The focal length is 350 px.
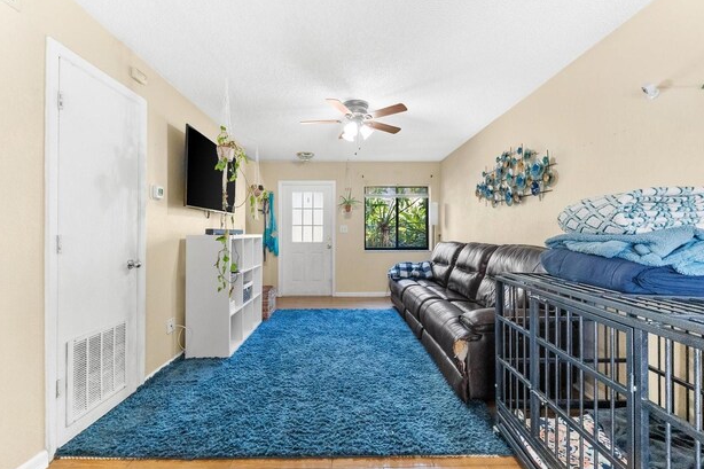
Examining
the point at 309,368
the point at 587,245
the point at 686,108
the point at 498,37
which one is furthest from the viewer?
the point at 309,368

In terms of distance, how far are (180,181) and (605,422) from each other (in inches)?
131

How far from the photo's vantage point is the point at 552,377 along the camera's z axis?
2086 mm

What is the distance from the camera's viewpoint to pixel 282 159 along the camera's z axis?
572cm

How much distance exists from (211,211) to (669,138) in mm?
3642

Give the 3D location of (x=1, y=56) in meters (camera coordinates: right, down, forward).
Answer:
(-1.47, -0.75, 1.47)

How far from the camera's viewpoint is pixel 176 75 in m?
2.69

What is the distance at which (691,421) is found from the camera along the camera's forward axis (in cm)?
151

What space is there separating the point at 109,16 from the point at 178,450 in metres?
2.38

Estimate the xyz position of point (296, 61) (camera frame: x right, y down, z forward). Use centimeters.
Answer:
(-39, -121, 242)

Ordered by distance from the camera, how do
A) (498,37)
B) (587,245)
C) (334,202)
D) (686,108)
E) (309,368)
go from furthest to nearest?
(334,202), (309,368), (498,37), (686,108), (587,245)

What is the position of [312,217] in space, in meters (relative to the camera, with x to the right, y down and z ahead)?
(-0.67, -0.29, 5.90)

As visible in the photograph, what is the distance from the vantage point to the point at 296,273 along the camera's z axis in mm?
5868

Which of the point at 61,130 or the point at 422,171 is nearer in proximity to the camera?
the point at 61,130

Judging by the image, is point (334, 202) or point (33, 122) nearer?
point (33, 122)

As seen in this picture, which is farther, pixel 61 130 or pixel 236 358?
pixel 236 358

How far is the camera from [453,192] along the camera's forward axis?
5.22 m

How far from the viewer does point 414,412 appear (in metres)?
2.05

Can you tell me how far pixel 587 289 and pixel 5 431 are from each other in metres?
2.42

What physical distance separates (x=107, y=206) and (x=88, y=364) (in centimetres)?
91

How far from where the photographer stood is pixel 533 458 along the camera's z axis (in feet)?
4.89

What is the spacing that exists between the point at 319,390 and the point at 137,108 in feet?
7.56

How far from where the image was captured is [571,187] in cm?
247
